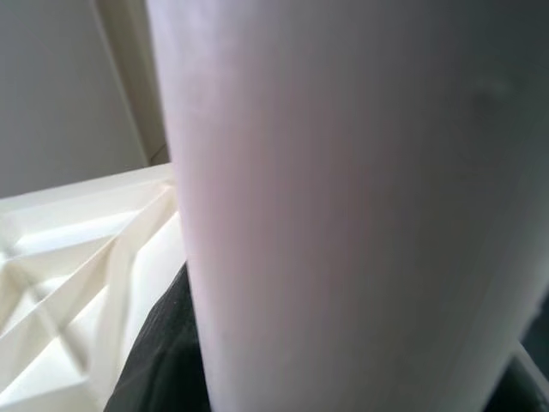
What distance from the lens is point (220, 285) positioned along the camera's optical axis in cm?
6.4

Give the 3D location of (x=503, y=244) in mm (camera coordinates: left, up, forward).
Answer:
(-37, -7, 55)

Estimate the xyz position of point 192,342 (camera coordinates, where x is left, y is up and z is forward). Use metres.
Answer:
(0.015, -0.026, 0.063)

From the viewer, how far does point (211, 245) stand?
64 millimetres

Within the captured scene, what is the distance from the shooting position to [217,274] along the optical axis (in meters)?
0.06

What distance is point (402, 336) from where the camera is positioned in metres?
0.06

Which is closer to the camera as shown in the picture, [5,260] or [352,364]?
[352,364]

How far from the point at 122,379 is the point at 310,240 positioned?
0.139 ft

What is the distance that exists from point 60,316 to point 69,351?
0.04m

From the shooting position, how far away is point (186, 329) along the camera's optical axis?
64mm

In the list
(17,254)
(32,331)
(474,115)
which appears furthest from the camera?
(17,254)

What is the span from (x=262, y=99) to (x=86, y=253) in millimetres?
328

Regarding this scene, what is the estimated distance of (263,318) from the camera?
2.42 inches

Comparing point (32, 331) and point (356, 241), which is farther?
point (32, 331)

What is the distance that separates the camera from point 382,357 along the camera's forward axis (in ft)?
0.20

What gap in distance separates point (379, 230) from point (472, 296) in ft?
0.07

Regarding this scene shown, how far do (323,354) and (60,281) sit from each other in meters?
0.30

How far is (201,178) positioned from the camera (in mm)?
62

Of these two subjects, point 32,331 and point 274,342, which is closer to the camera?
point 274,342

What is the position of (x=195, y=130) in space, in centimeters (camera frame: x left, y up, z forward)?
(1.3, 1.2, 5.9)

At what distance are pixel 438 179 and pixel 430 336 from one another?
0.03m

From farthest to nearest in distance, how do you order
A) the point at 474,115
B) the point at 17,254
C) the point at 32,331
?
the point at 17,254 → the point at 32,331 → the point at 474,115

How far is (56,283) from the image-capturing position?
292mm
